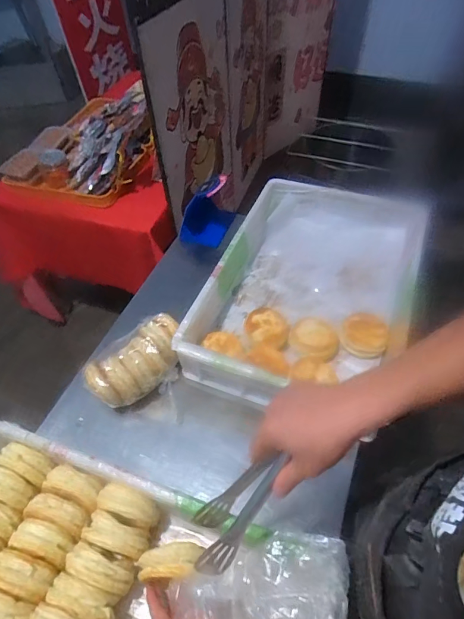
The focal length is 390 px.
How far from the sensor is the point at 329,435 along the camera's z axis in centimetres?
40.0

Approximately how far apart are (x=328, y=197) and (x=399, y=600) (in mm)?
882

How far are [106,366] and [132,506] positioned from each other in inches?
9.91

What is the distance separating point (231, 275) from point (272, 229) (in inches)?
7.46

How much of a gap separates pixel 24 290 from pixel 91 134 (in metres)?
0.80

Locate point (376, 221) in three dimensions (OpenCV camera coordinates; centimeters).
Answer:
(38.6, -23.4, 103.6)

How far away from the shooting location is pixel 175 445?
753 mm

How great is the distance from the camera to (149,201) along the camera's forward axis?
1.51 m

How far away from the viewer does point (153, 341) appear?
2.611ft

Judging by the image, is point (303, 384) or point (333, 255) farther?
point (333, 255)

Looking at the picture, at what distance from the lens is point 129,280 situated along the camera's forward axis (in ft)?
6.04

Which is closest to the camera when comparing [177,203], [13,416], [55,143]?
[177,203]

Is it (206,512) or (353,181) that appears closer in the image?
(206,512)

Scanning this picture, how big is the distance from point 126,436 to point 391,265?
2.443 feet

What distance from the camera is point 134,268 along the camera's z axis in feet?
5.66

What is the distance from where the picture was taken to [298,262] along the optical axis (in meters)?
1.01

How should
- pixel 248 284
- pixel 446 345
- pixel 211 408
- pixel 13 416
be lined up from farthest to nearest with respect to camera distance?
pixel 13 416 > pixel 248 284 > pixel 211 408 > pixel 446 345

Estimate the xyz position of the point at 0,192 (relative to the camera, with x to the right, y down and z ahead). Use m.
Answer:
(-0.921, -0.466, 1.549)

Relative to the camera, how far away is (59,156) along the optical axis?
1429 mm

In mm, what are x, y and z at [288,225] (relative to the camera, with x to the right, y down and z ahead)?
(154, -228, 1061)

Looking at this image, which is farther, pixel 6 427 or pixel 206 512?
pixel 6 427

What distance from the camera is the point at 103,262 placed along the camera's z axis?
1.81m

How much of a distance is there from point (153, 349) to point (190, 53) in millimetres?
978
